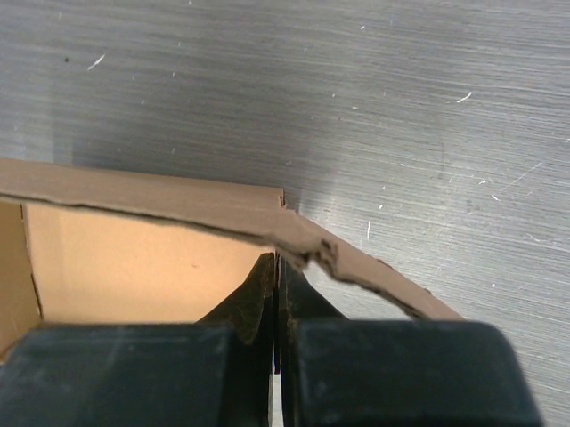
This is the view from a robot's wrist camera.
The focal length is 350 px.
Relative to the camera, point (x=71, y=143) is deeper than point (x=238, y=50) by 2 inches.
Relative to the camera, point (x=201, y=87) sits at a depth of 13 inches.
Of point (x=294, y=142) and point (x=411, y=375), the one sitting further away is point (x=294, y=142).
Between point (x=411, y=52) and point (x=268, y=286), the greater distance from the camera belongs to point (x=411, y=52).
